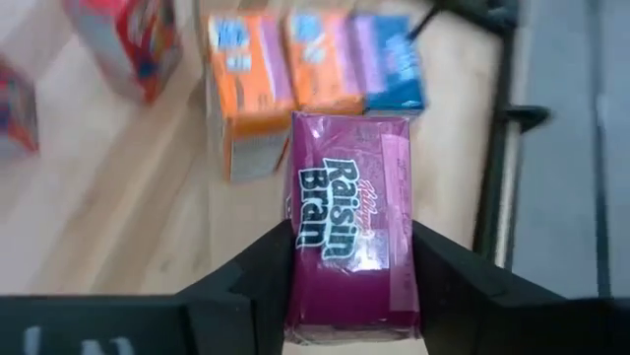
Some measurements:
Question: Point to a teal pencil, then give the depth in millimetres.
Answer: Not in view

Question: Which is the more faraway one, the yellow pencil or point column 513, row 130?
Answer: No yellow pencil visible

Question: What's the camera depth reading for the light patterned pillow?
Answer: Not in view

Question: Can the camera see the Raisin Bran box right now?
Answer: Yes

